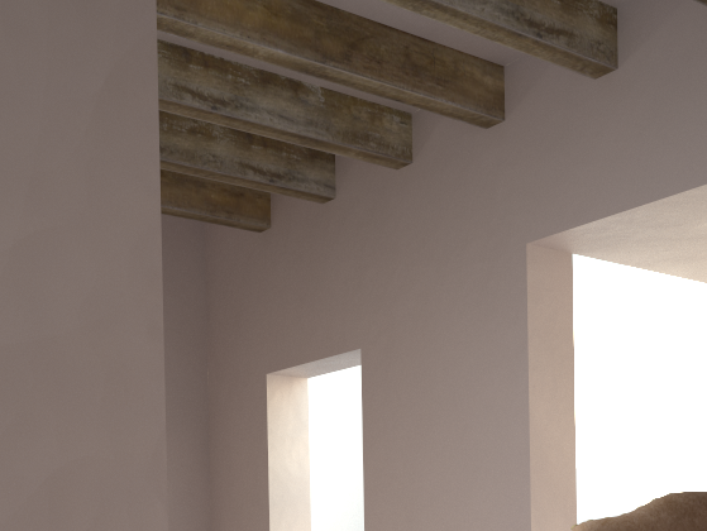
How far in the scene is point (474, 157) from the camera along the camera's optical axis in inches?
179

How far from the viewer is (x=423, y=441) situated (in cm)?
455

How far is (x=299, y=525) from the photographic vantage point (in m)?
5.49

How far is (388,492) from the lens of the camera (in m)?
4.68

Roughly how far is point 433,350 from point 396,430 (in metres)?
0.38

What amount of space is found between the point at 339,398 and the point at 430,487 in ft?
15.7

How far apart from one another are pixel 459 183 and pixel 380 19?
730mm

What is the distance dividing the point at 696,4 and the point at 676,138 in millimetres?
390

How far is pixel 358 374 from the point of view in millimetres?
9406

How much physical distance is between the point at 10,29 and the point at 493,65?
12.3ft

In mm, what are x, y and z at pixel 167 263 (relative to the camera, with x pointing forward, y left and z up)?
(6061, 936, -3)

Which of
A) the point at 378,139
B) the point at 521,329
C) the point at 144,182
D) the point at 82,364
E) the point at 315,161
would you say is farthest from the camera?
the point at 315,161

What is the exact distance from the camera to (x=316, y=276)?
5.32m

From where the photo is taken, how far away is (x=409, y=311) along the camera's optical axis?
4.74 meters

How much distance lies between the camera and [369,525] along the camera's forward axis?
4753 millimetres

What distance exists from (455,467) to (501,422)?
0.30 meters

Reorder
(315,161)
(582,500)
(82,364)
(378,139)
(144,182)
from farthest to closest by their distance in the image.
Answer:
(582,500) > (315,161) > (378,139) > (144,182) > (82,364)

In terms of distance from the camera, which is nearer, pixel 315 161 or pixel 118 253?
pixel 118 253

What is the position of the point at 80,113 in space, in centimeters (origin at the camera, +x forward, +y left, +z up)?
(84, 18, 10)

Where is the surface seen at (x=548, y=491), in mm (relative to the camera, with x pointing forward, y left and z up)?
(4065, -700, -787)

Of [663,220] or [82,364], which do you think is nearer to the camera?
[82,364]

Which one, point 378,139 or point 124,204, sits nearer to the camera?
point 124,204

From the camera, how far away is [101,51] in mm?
866
